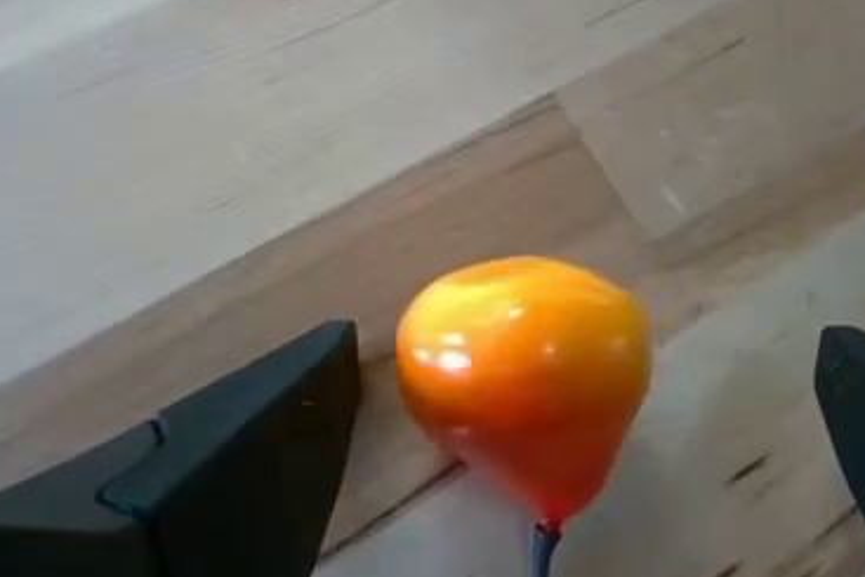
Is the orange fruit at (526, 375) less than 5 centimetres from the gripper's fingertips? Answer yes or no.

yes

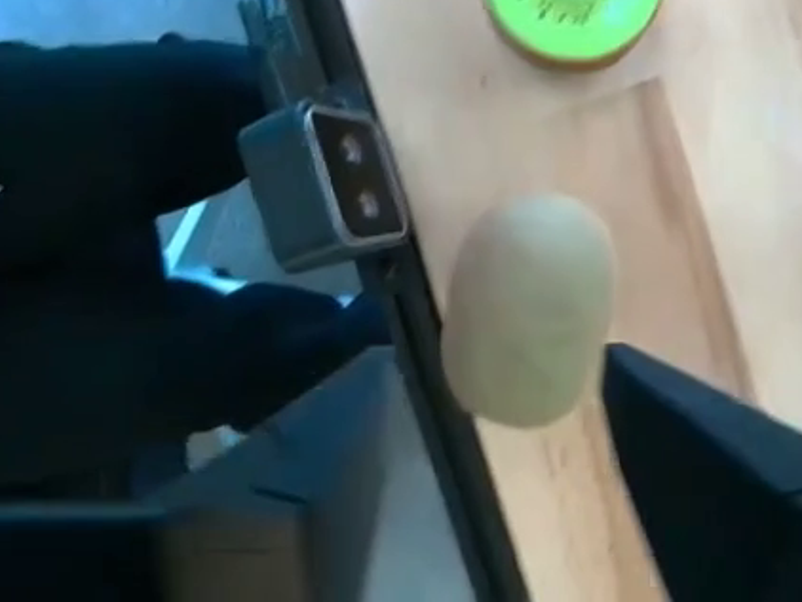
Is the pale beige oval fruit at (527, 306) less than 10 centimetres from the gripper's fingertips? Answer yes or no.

yes

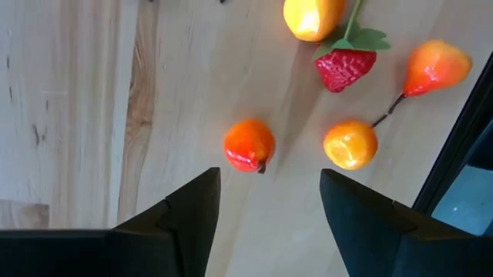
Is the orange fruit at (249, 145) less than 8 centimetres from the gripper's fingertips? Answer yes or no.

yes

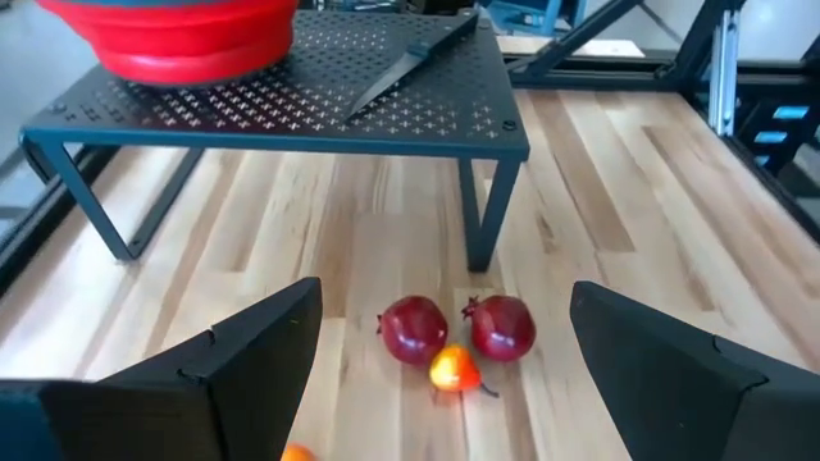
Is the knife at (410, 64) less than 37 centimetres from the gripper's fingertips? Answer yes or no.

yes

